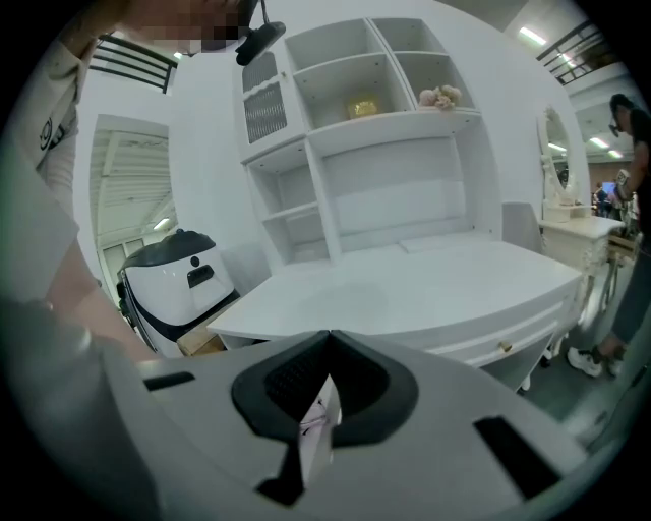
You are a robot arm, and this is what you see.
1. Estimate the distance from the camera to the surface at (374, 153).
24.6 inches
2. Depth to the surface at (310, 308), please.
13.2 inches
3. Can you tell how far the surface at (360, 141) is from the camera?
22.2 inches
4. Camera-to-surface at (381, 206) range?
27.4 inches
5. closer to camera: the surface at (366, 120) or the surface at (433, 199)?
the surface at (366, 120)
6. how far apart the surface at (366, 120) and the surface at (360, 141)
6.6 inches
7. How far is the surface at (435, 190) from me, looking through this camera?
24.2 inches
